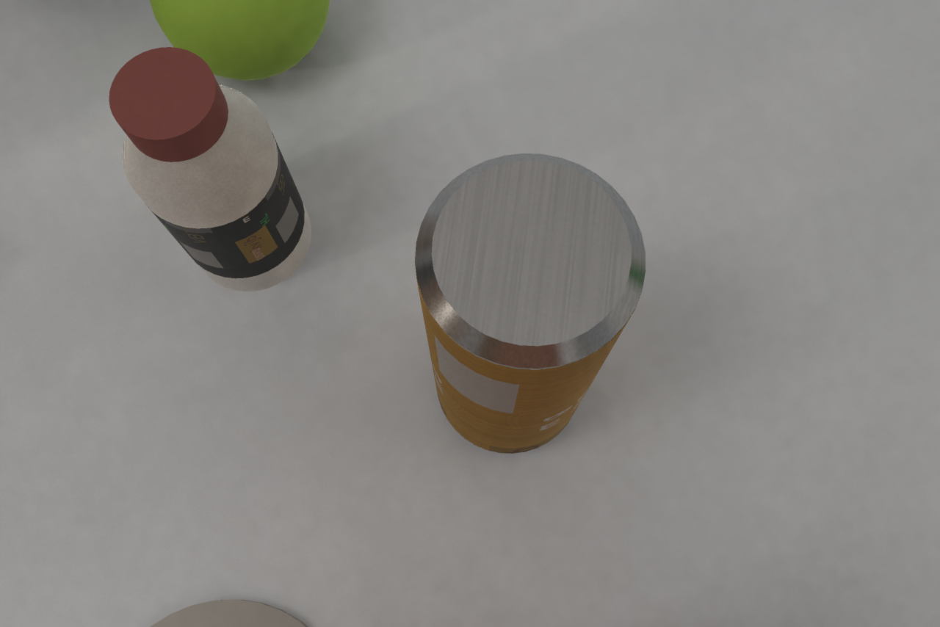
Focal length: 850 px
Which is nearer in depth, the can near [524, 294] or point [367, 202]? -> can near [524, 294]
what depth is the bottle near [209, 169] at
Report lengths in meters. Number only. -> 0.254
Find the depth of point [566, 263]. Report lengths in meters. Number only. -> 0.191
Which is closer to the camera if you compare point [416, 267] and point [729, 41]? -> point [416, 267]
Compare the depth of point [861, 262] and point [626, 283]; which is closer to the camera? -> point [626, 283]
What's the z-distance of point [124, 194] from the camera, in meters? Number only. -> 0.344
